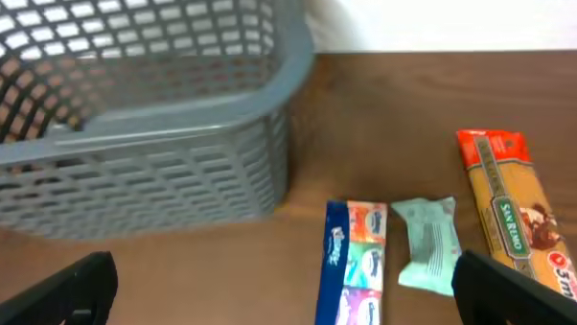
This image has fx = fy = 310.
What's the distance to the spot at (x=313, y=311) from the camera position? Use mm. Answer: Depth: 381 millimetres.
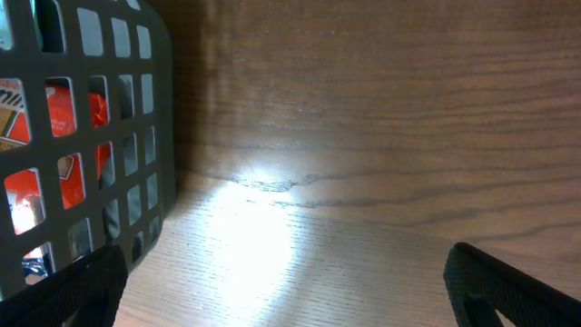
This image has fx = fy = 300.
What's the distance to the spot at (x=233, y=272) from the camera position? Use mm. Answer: Depth: 289 millimetres.
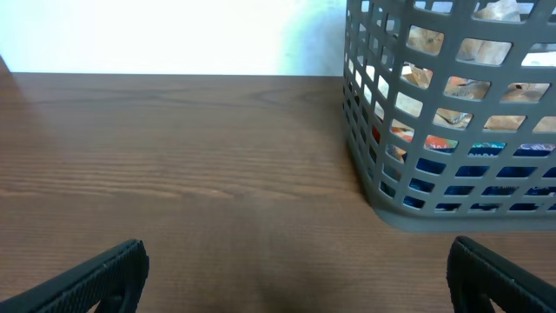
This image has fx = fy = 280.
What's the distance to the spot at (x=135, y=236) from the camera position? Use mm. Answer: Depth: 278 millimetres.
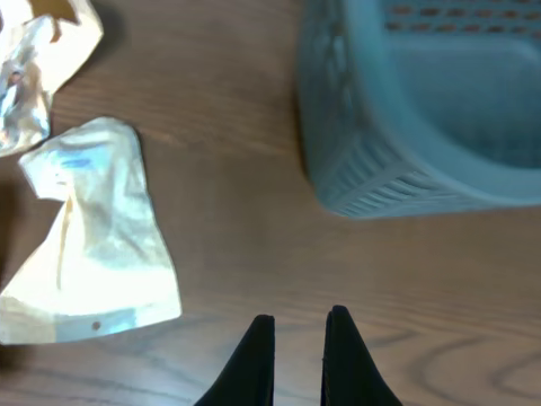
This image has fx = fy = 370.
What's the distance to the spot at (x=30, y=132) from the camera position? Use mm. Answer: Depth: 375 millimetres.
